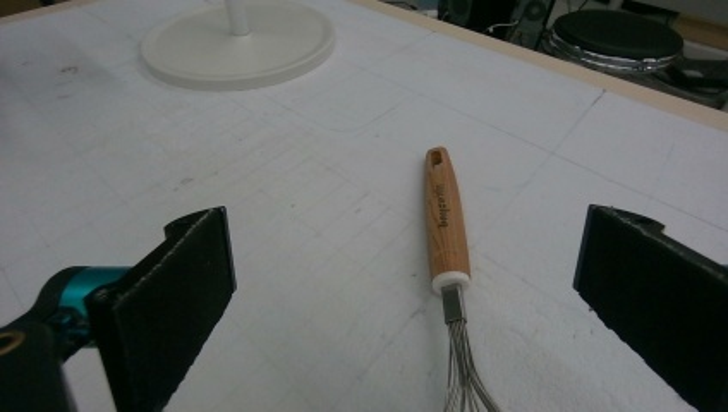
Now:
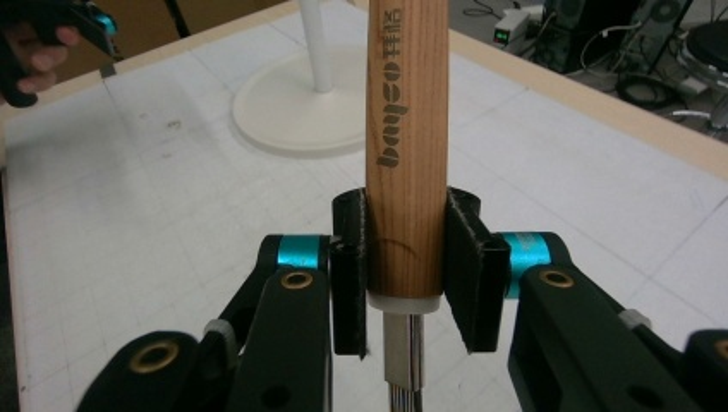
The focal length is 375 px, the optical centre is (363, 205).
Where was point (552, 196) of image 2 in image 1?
[466, 104]
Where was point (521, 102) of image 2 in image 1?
[430, 40]
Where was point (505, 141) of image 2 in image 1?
[421, 69]
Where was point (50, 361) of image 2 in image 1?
out of view
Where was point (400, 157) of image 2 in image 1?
out of view
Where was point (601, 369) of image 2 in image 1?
on the gripper
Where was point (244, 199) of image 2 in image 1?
[165, 128]
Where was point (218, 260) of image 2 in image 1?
[141, 179]
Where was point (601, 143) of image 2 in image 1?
[501, 66]
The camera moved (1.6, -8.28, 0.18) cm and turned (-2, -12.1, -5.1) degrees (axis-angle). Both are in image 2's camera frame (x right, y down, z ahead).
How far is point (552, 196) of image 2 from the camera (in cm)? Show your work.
In image 1: (466, 104)
Lens distortion: small
Without the rotation = (466, 104) rotated by (2, 12.1, 5.1) degrees = (570, 94)
Shift in y = 94 - 196 = -102 px
Pixels from centre = 94 - 205 = -111 px
Depth = (focal length * move down - pixels from centre * move ahead) / shift = (375 * (-8.28) - (-111) * 0.18) / (-102) = (-3105 - (-19.98)) / (-102) = -3085.02 / (-102) = 30.2 cm
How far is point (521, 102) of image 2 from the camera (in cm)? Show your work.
In image 1: (430, 40)
Lens distortion: small
Without the rotation = (430, 40) rotated by (2, 12.1, 5.1) degrees = (535, 23)
Shift in y = 23 - 102 = -79 px
Pixels from centre = 23 - 205 = -182 px
Depth = (focal length * move down - pixels from centre * move ahead) / shift = (375 * (-8.28) - (-182) * 0.18) / (-79) = (-3105 - (-32.76)) / (-79) = -3072.24 / (-79) = 38.9 cm
